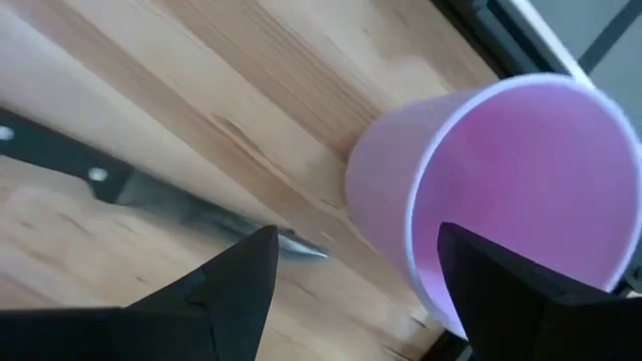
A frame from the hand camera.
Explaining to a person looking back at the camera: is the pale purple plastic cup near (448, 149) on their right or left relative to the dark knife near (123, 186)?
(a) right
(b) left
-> b
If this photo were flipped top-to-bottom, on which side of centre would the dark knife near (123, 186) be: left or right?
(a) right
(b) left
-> b
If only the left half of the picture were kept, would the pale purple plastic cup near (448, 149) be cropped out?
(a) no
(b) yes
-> b
